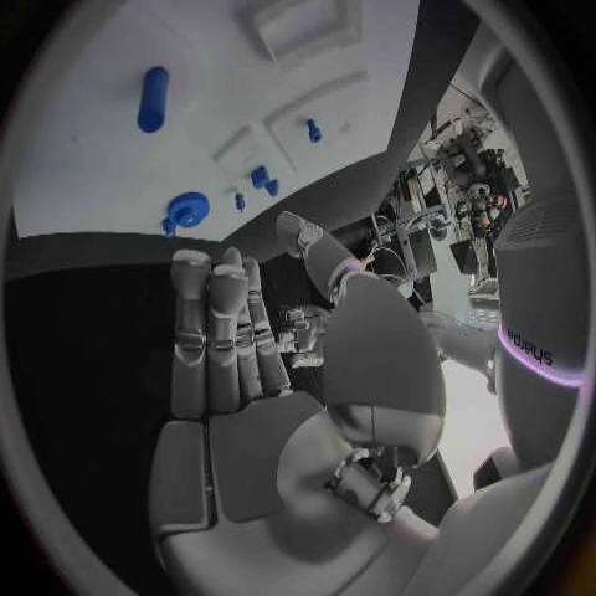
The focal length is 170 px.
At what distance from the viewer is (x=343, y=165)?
258mm

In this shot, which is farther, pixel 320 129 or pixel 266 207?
pixel 266 207

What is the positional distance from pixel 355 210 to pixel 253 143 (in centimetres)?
47.4

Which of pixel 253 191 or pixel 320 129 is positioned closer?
pixel 320 129

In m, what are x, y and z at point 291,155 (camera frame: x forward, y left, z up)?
(0.195, 0.003, 0.153)

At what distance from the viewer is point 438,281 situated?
234.2cm

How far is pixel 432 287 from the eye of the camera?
7.957 ft

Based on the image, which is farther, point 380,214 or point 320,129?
point 380,214

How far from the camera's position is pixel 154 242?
239 millimetres

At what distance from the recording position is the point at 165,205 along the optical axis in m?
0.175

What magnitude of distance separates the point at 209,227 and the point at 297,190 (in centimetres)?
18.3

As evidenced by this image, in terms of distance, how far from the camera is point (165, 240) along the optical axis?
25.4 cm

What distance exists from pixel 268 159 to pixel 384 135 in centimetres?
18.6

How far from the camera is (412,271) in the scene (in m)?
1.108

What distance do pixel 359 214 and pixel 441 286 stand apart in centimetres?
299.3

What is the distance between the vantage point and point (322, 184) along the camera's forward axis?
1.008 feet

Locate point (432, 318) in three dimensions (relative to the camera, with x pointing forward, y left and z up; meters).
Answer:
(0.396, -0.418, -0.052)
